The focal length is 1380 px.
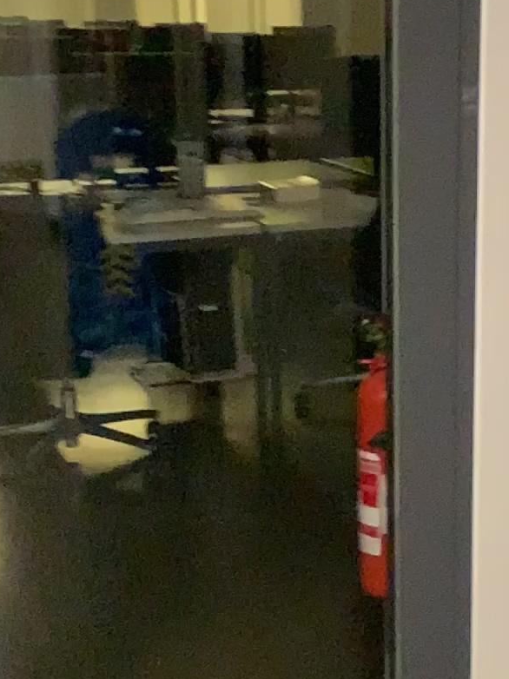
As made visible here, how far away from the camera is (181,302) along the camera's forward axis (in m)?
4.88

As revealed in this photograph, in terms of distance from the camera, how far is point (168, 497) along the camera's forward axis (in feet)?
13.4

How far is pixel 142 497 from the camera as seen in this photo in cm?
411

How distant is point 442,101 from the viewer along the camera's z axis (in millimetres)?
2063

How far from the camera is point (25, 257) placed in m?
4.42

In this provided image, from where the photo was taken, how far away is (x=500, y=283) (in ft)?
6.48

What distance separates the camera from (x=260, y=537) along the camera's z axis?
3.80 meters

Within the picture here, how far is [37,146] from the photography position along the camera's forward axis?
4996mm
